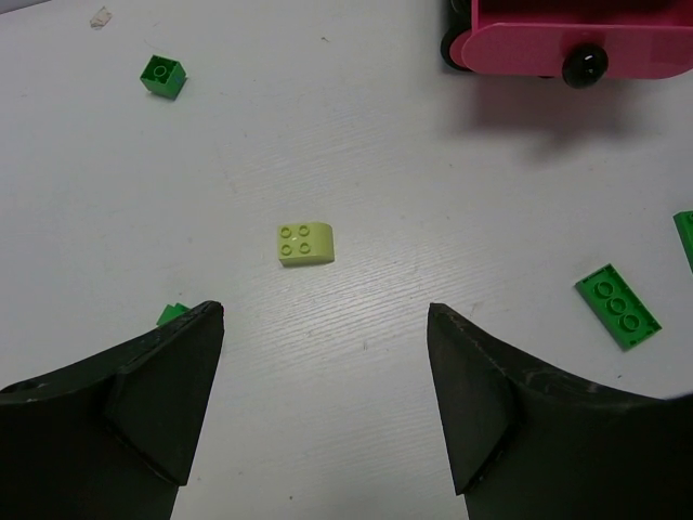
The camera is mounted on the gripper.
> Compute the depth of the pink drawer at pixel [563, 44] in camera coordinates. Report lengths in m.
0.315 metres
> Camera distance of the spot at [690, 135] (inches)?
15.6 inches
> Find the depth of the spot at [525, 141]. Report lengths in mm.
406 millimetres
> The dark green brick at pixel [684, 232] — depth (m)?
0.362 metres
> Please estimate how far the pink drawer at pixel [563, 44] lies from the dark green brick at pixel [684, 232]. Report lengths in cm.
19.5 centimetres
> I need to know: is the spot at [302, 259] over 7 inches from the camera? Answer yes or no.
yes
